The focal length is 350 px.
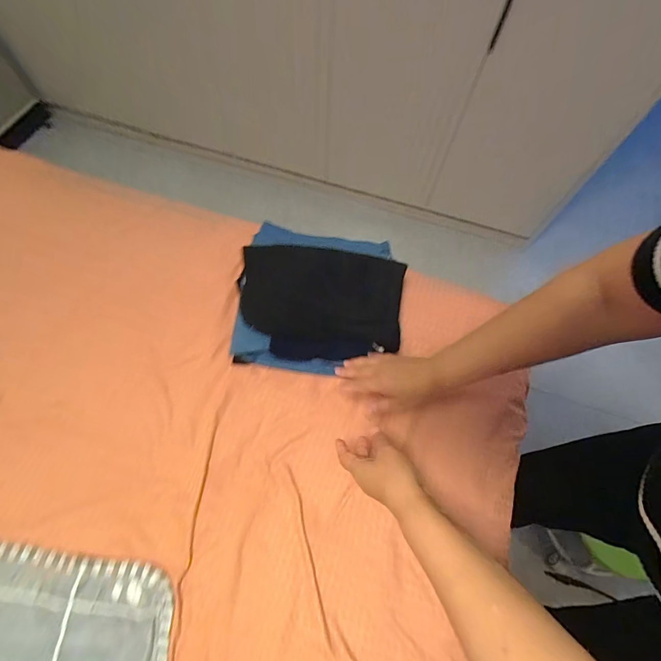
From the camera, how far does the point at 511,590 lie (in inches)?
11.43

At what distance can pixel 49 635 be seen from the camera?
19.31 inches

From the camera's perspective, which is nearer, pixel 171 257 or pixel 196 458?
pixel 196 458

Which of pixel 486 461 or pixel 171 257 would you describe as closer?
pixel 486 461

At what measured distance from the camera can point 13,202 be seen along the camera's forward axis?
32.88 inches

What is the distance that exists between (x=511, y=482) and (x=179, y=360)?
65.0cm

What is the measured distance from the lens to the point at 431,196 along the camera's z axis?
1312 mm

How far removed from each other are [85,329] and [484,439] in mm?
798

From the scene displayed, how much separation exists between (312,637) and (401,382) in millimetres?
388

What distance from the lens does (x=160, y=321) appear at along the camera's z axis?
0.71 metres

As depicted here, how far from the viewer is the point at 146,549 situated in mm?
538

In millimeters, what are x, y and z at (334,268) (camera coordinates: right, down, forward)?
(8, -115, 653)

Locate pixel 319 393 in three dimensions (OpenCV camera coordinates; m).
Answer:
(-0.020, 0.116, 0.649)

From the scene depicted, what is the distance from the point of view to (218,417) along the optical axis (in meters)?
0.63

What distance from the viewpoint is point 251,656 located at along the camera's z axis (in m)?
0.49

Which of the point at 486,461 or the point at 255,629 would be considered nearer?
the point at 255,629

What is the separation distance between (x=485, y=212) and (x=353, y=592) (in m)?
1.34

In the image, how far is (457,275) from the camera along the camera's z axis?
1722mm

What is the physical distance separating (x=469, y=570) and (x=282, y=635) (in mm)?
358

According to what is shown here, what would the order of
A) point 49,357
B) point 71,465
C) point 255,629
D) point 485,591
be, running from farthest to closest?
point 49,357 → point 71,465 → point 255,629 → point 485,591

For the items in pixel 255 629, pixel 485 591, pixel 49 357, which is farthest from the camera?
pixel 49 357

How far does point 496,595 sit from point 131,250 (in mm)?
861

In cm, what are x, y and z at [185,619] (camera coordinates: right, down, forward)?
(-20.9, 41.6, 50.4)
